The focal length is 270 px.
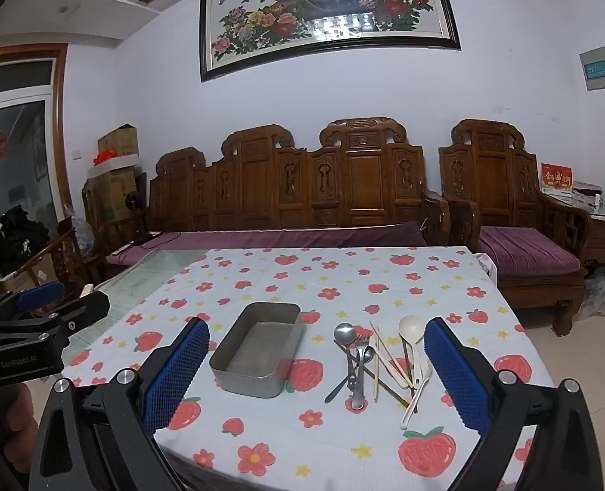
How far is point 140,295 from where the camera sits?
2.490ft

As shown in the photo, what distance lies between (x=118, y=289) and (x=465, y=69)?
2.118 metres

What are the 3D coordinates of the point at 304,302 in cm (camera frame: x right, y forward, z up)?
(0.5, 63.9, -14.0)

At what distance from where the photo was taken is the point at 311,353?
18.42 inches

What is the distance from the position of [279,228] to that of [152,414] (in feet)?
5.353

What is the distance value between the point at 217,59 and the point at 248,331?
1903 millimetres

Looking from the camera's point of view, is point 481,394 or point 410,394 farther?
point 410,394

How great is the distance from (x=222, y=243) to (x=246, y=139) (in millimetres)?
719

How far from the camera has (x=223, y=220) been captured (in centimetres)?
179.7

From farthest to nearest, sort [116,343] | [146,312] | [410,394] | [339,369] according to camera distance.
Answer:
[146,312] → [116,343] → [339,369] → [410,394]

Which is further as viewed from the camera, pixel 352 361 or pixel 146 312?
pixel 146 312

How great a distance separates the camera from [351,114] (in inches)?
57.25

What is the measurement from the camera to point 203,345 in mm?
106

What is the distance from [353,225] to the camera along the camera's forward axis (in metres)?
1.533

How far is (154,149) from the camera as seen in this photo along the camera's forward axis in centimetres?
193.7

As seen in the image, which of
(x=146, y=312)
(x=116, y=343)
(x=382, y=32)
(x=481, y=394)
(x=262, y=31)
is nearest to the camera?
(x=481, y=394)

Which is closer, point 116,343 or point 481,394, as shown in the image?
point 481,394

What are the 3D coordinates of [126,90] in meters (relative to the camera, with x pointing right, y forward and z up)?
(-1.748, 1.836, 1.505)

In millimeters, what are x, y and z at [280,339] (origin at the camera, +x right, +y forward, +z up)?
(-46, 512, -190)

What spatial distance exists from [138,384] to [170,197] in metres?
2.165

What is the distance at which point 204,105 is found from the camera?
169.1 cm

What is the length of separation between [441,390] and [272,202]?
1.492m

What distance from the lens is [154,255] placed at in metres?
1.130
